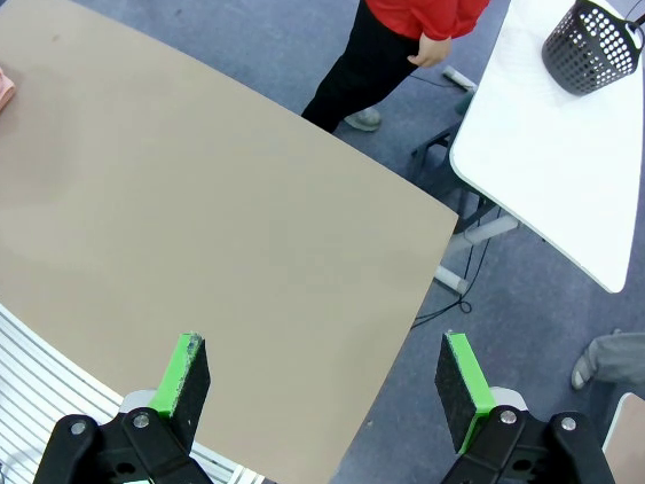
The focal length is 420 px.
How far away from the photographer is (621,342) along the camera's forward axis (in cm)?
152.0

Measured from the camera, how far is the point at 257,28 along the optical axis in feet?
5.87

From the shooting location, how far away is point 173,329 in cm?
64.7

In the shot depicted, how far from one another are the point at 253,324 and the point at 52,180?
45.9 cm

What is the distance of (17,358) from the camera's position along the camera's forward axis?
691 mm

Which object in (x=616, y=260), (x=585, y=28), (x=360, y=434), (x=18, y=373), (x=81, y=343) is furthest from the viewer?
(x=360, y=434)

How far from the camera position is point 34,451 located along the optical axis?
2.158ft

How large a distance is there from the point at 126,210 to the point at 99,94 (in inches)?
10.04

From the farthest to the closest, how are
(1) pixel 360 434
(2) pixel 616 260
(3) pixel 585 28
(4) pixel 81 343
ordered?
(1) pixel 360 434, (2) pixel 616 260, (3) pixel 585 28, (4) pixel 81 343

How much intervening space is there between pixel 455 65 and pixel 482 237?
1.24 metres

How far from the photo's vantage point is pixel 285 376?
67.1 centimetres

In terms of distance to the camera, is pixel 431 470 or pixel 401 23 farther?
pixel 431 470

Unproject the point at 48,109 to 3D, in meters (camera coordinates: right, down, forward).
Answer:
(-0.542, -0.263, 0.668)

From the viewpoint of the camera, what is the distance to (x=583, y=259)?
876mm

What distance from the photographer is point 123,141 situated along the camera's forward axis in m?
0.69

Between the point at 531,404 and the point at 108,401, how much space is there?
177.3 centimetres

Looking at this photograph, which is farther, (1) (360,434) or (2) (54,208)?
(1) (360,434)

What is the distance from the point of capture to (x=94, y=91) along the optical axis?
27.41 inches

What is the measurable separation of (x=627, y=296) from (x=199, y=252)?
7.767 ft

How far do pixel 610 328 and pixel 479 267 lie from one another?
96.2 centimetres

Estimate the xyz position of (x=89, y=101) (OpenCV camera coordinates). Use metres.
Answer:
(-0.453, -0.275, 0.690)

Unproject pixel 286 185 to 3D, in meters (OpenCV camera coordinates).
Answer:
(-0.063, -0.102, 0.738)
